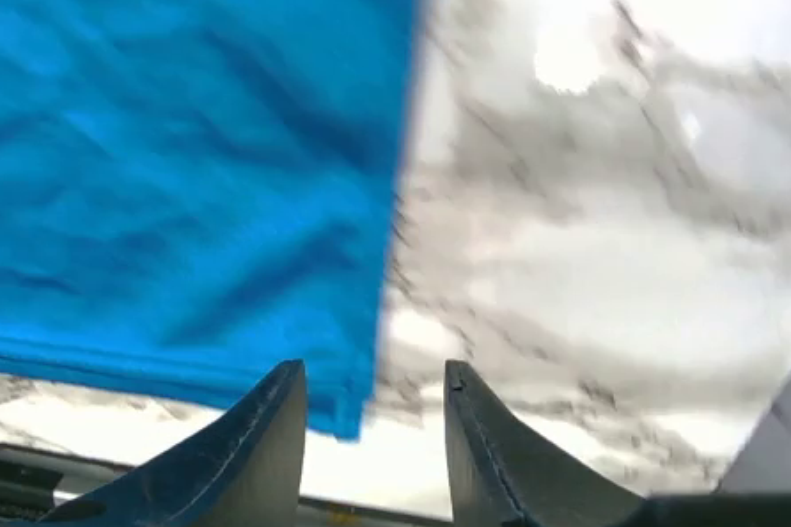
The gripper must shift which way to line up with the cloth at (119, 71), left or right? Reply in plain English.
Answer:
The answer is left.
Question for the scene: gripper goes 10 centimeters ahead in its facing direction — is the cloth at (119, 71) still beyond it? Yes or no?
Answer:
no
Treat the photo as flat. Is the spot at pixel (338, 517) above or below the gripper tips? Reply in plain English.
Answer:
The spot at pixel (338, 517) appears below the gripper tips in the photo.
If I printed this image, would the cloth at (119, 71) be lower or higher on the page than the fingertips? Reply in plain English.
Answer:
The cloth at (119, 71) is higher in the image.
